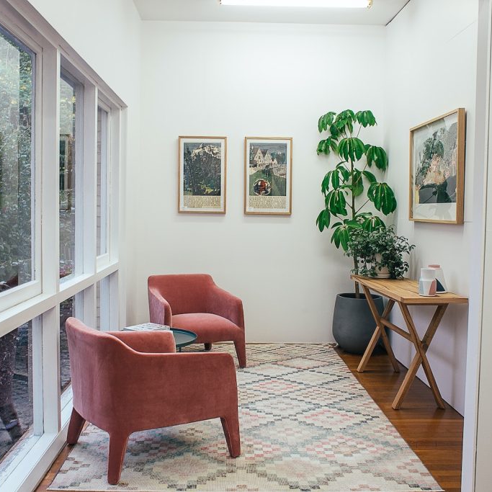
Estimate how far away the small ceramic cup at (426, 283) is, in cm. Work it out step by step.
Endpoints: (427, 267), (427, 296)
Real span ≈ 19.5 cm
Span in pixels = 296 - 267 = 29 px
Focal length ≈ 580 px
Distance = focal length · real span / span in pixels = 580 · 19.5 / 29 = 390.0 cm
